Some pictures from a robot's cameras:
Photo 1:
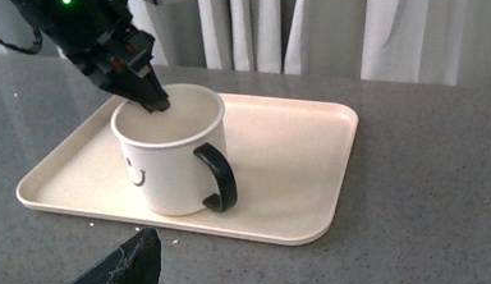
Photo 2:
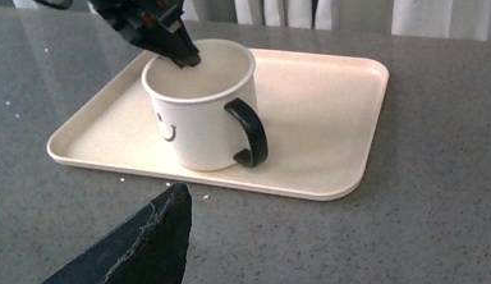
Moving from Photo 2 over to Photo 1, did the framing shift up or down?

up

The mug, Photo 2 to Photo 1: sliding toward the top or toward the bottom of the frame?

toward the bottom

